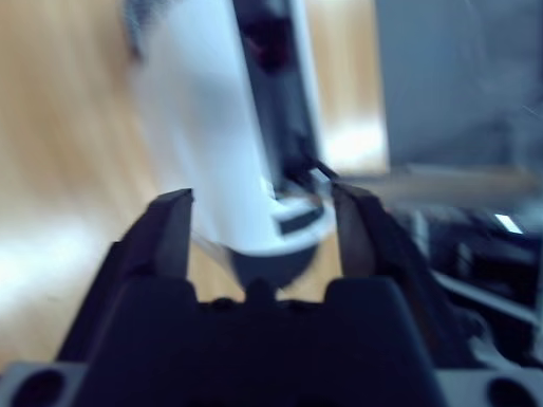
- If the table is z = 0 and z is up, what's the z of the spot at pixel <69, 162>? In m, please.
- 0.000m
